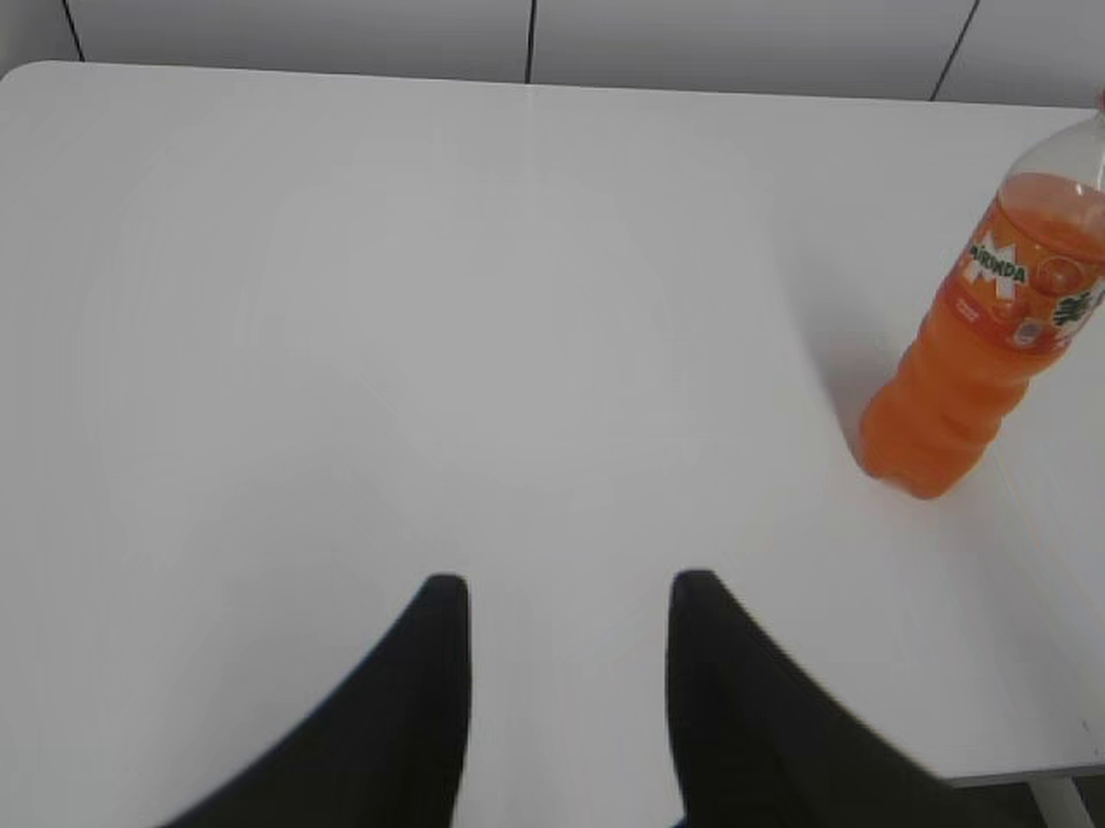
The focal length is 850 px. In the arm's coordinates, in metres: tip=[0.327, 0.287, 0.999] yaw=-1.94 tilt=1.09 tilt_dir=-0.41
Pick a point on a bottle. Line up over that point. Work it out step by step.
Bottle: pixel (1022, 288)
Spot straight below the gripper: below the picture
Error right in the picture ≈ 0.203 m
Error up in the picture ≈ 0.218 m
Picture right, in the arm's axes = (cos(yaw), sin(yaw)) = (cos(-1.94), sin(-1.94)) = (-0.361, -0.933)
Picture up, in the arm's axes = (-sin(yaw), cos(yaw)) = (0.933, -0.361)
Move = error right × picture right + error up × picture up = 0.203 × (-0.361, -0.933) + 0.218 × (0.933, -0.361) = (0.130, -0.268) m
Target = tip + move = (0.327, 0.287) + (0.130, -0.268) = (0.457, 0.019) m
Distance to move = √(0.130² + (-0.268)²) = 0.298 m
Lined up before moving (within 0.02 m)? 0.298 ≥ 0.02, so no
